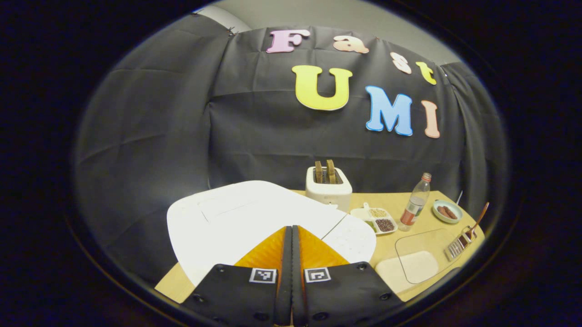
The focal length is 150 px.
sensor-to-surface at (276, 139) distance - 29.5 in
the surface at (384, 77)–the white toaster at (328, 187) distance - 34.0 in
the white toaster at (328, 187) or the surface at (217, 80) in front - The white toaster at (328, 187)
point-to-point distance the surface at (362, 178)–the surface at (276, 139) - 21.1 in
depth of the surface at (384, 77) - 23.8 in
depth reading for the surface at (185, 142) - 25.0 in
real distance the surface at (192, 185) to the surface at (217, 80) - 31.0 in
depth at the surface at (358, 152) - 28.7 in
